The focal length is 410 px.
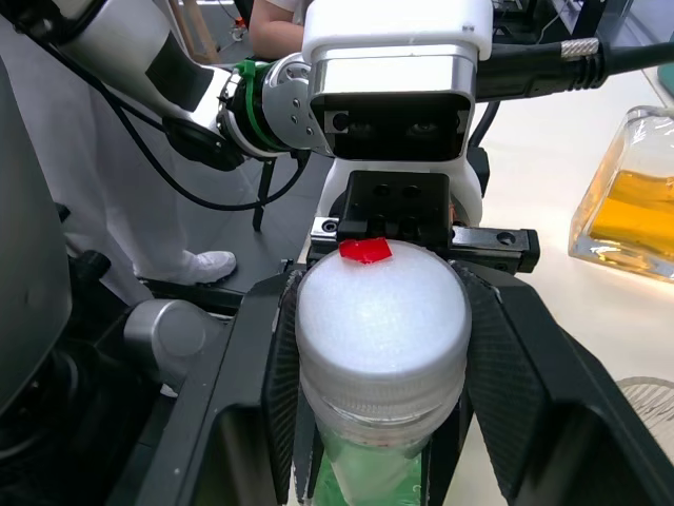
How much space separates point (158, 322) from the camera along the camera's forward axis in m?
0.427

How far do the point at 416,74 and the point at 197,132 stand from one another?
0.816 feet

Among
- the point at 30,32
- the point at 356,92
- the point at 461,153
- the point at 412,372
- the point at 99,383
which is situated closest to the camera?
the point at 412,372

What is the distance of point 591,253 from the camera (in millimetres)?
344

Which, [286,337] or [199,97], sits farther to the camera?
[199,97]

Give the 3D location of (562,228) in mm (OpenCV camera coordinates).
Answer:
(206, -20, 373)

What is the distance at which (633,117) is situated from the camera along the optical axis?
29.8 cm

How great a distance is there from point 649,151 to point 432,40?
0.287 m

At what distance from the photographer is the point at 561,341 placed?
0.064m

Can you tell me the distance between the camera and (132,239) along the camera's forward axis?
3.242 ft

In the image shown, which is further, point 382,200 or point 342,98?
point 382,200

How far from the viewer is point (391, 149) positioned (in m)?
0.120

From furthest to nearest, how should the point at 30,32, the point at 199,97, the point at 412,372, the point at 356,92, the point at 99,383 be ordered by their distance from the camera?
the point at 99,383
the point at 199,97
the point at 30,32
the point at 356,92
the point at 412,372

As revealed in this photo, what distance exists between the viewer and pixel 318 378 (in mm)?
80

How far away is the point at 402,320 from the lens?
0.078 m

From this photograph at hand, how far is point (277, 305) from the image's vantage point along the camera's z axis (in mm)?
79

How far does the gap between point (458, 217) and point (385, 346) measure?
0.313ft

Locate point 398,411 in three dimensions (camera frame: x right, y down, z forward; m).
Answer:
(0.012, 0.030, 0.077)

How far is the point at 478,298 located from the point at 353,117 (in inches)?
2.11

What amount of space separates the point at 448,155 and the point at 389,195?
0.022m

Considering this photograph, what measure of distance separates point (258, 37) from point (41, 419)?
30.89 inches

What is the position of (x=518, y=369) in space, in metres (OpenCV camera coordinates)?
(0.028, 0.019, 0.064)
